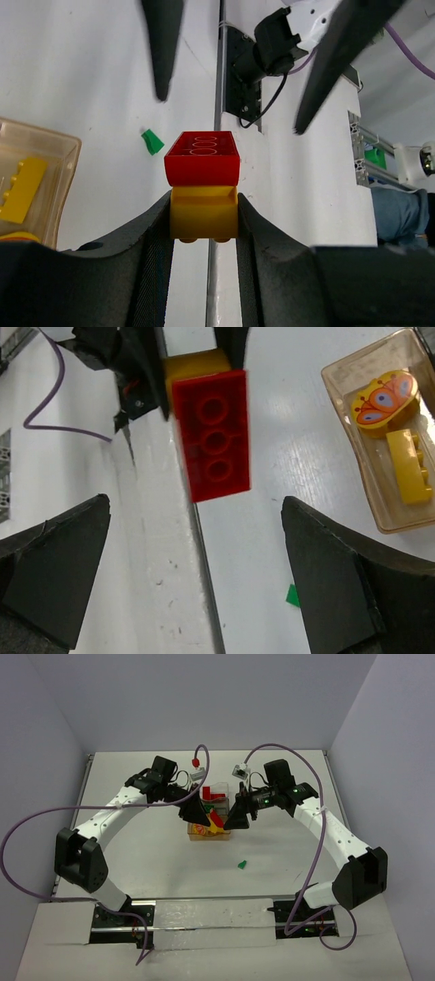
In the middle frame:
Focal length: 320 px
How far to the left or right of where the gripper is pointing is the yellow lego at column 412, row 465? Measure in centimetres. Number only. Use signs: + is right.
18.2
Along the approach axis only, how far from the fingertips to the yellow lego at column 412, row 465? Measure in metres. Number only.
0.095
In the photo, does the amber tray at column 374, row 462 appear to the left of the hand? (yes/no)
no
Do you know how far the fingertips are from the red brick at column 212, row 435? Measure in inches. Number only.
1.3
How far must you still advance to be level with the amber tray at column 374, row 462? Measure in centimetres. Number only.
12.8
